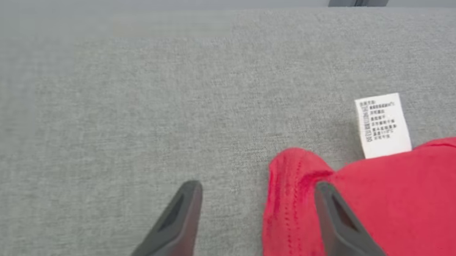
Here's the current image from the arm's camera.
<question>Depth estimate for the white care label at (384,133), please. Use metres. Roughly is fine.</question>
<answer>Close to 0.16 m.</answer>
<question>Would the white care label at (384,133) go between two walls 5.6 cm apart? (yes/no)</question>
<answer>yes</answer>
